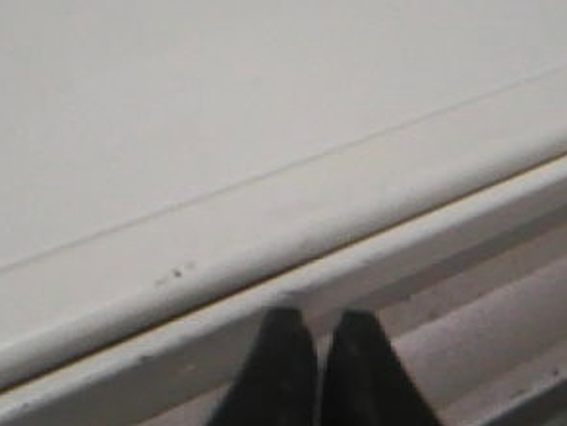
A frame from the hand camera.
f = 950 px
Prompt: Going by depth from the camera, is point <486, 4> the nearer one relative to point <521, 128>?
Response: nope

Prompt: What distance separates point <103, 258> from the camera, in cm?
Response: 13.0

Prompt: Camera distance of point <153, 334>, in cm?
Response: 12.9

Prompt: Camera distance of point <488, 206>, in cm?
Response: 16.2

